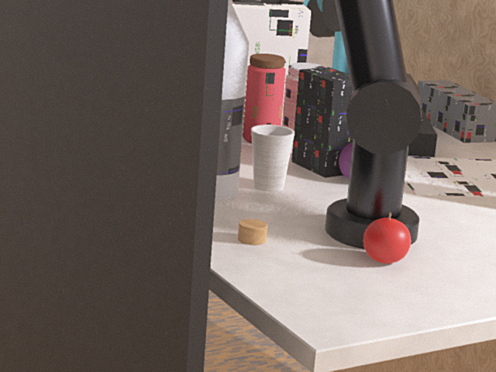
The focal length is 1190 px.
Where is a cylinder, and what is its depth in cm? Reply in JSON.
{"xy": [252, 232], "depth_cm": 158.9}
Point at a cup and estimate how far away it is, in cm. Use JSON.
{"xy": [270, 156], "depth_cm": 179.8}
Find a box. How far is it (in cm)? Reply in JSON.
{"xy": [458, 111], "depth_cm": 218.9}
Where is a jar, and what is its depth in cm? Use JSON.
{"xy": [263, 92], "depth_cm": 203.1}
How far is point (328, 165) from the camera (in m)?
1.90
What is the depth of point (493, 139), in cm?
219.6
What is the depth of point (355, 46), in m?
1.56
